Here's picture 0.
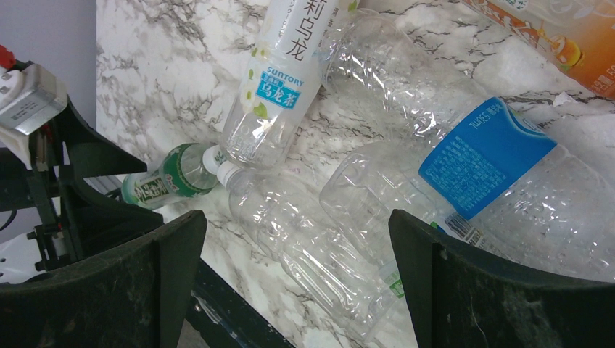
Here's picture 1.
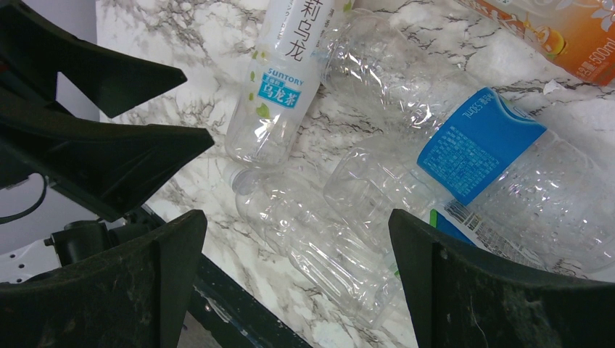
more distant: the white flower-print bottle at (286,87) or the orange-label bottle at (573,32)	the white flower-print bottle
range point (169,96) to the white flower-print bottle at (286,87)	29.2 centimetres
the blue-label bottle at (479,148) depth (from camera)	16.1 centimetres
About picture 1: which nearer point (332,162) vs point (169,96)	point (332,162)
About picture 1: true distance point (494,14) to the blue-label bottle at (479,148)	7.3 centimetres
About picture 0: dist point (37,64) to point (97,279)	25.4 centimetres
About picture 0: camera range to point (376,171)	19.5 centimetres
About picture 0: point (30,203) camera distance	27.3 centimetres
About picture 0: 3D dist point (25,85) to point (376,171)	25.4 centimetres
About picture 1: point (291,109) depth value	26.4 centimetres
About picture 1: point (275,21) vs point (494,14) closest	point (494,14)
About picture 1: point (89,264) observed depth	8.3 centimetres
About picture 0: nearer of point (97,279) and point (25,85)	point (97,279)
